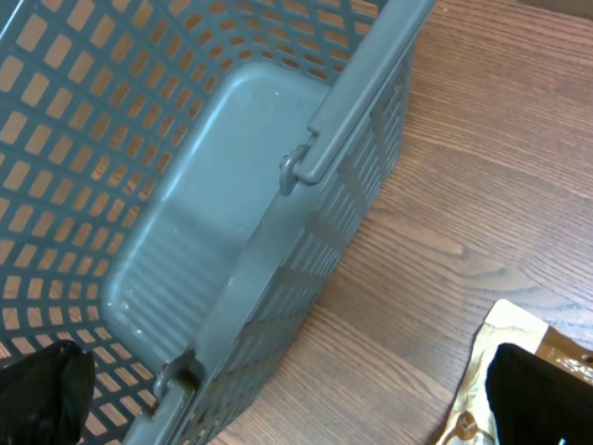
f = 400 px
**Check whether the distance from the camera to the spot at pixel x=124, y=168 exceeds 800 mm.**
No.

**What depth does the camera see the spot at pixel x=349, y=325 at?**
Approx. 41 cm.

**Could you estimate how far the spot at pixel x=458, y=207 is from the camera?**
Approx. 40 cm.

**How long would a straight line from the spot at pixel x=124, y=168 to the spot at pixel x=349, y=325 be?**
Approx. 29 cm.

